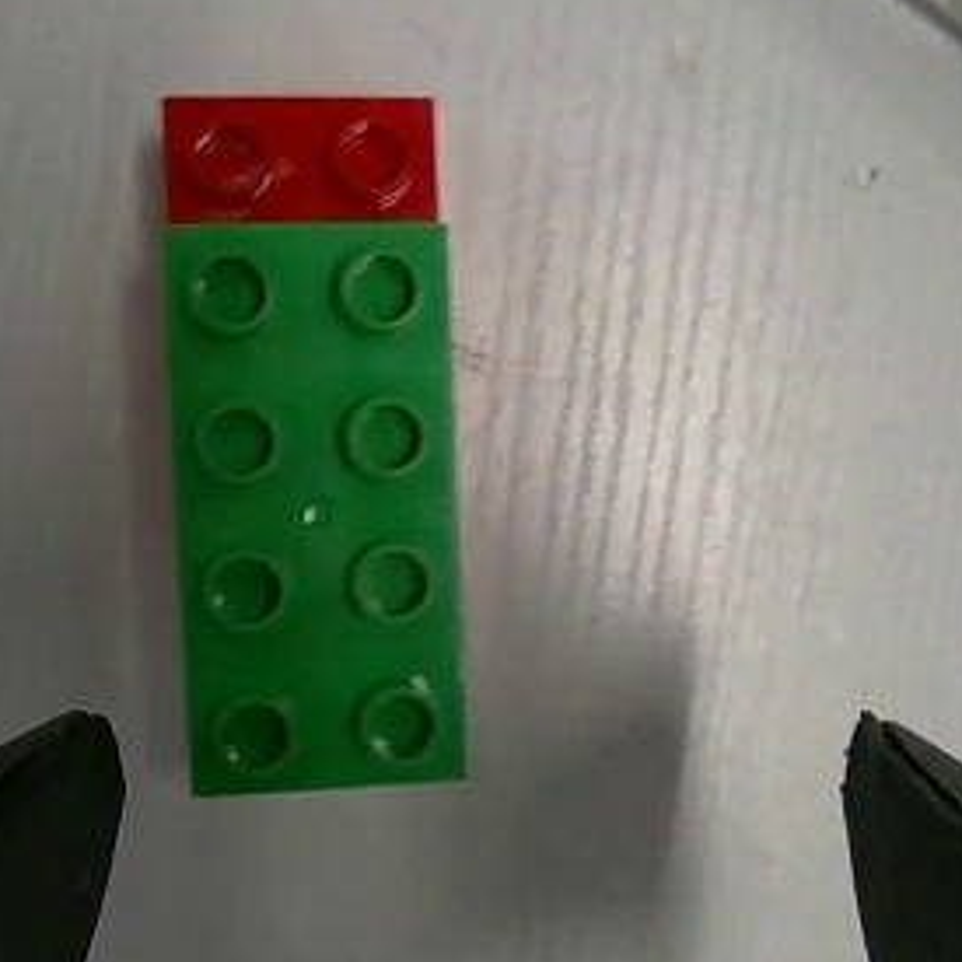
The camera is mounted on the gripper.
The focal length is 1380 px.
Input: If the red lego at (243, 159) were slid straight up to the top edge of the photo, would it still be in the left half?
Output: yes
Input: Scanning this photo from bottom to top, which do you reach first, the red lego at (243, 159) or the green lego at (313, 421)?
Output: the green lego
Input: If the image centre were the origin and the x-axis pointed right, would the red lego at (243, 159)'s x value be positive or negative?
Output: negative
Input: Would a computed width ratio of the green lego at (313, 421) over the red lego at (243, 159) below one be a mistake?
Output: yes
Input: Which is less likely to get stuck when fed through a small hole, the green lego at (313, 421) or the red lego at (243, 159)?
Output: the red lego
